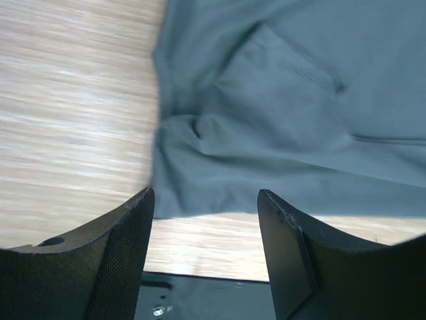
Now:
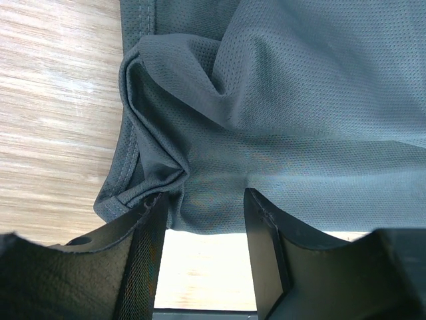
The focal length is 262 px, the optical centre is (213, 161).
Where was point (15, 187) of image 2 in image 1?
[107, 188]
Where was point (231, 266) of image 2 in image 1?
[225, 240]
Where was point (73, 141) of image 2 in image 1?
[139, 162]
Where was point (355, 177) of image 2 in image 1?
[288, 178]
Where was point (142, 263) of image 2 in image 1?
on the gripper
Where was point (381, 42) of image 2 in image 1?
[283, 109]
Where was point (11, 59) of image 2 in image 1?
[116, 126]
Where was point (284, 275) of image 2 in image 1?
on the gripper
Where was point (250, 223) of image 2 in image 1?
on the gripper
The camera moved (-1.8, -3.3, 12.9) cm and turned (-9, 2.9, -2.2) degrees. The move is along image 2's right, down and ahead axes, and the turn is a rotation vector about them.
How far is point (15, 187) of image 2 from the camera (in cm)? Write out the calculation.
In image 1: (107, 188)
Lens distortion: small
With the camera's turn undone = (107, 188) rotated by (9, -2.9, 2.2) degrees = (91, 142)
Shift in x = 91 - 15 = 76 px
Pixels from centre = 91 - 213 = -122 px
Depth = (focal length × move right - pixels from centre × move ahead) / shift = (262 × (-1.8) - (-122) × 12.9) / 76 = (-471.6 - (-1573.8)) / 76 = 1102.2 / 76 = 14.5 cm
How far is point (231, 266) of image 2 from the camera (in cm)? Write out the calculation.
In image 1: (225, 240)
Lens distortion: small
With the camera's turn undone = (225, 240) rotated by (9, -2.9, 2.2) degrees = (209, 197)
Shift in y = 197 - 266 = -69 px
Pixels from centre = 197 - 161 = 36 px
Depth = (focal length × move down - pixels from centre × move ahead) / shift = (262 × (-3.3) - 36 × 12.9) / (-69) = (-864.6 - 464.4) / (-69) = -1329 / (-69) = 19.3 cm
